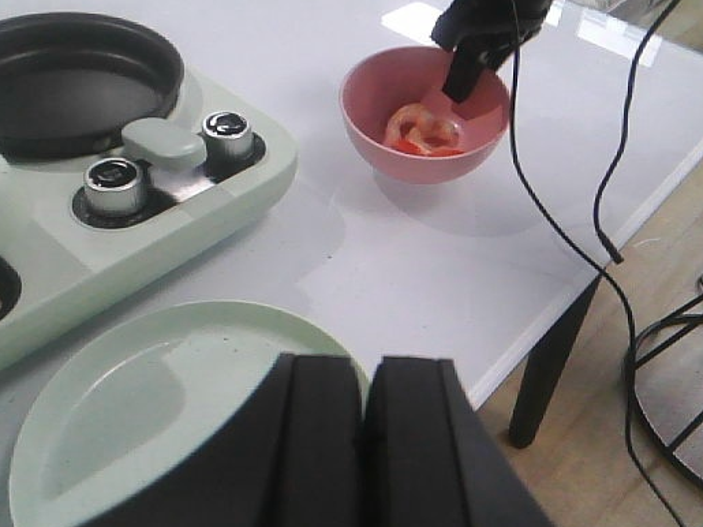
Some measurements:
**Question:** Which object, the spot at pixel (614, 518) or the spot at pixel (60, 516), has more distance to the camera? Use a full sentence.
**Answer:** Depth comparison of the spot at pixel (614, 518) and the spot at pixel (60, 516): the farther is the spot at pixel (614, 518).

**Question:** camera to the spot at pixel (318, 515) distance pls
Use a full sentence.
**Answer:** The photo places the spot at pixel (318, 515) at a depth of 7.6 cm.

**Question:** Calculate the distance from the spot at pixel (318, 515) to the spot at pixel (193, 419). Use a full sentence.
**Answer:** The spot at pixel (193, 419) lies at a distance from the spot at pixel (318, 515) of about 31.8 cm.

